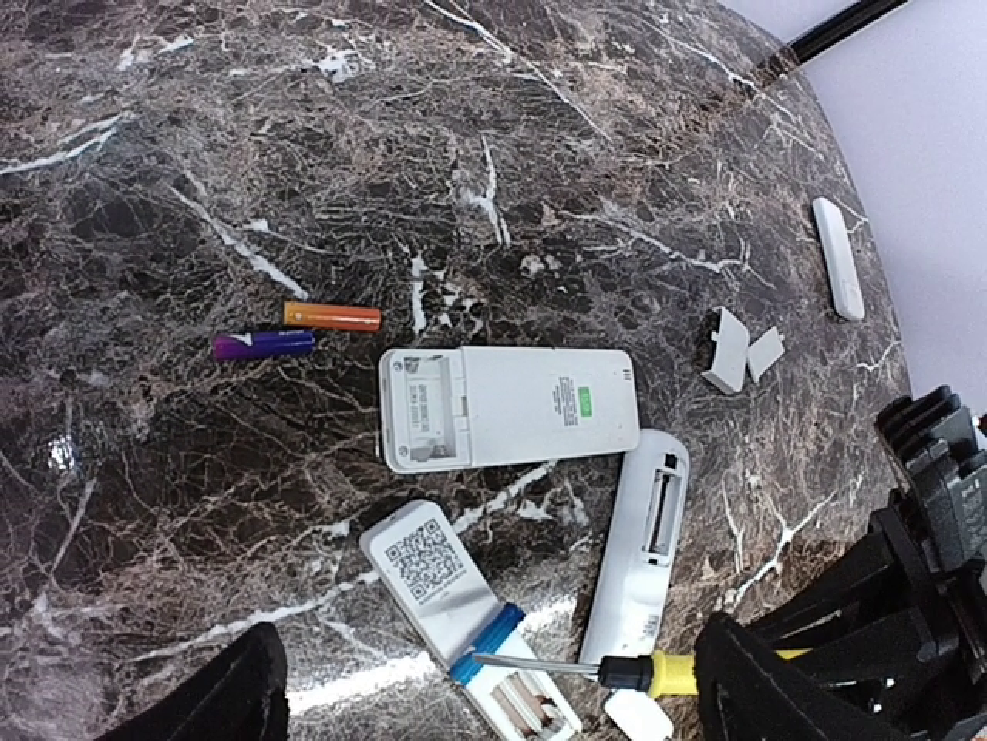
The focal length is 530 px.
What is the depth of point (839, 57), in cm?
61.1
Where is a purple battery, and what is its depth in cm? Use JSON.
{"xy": [255, 346], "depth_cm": 20.3}
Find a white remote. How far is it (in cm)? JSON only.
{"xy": [844, 284], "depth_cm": 44.9}
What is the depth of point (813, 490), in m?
0.383
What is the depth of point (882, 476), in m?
0.465
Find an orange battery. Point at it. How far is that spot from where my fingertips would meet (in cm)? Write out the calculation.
Where the fingertips would meet: at (493, 653), depth ≈ 9.2 cm
Orange battery: at (299, 315), depth ≈ 21.4 cm
Forward = object depth - fingertip depth = 21.4 - 9.2 = 12.2 cm
Right of the fingertips ≈ -7.8 cm
Down from the fingertips ≈ -7.8 cm
Total distance = sqrt(forward^2 + right^2 + down^2) = sqrt(12.2^2 + (-7.8)^2 + (-7.8)^2) = 16.4 cm
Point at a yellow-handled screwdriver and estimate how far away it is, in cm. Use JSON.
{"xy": [659, 672], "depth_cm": 16.2}
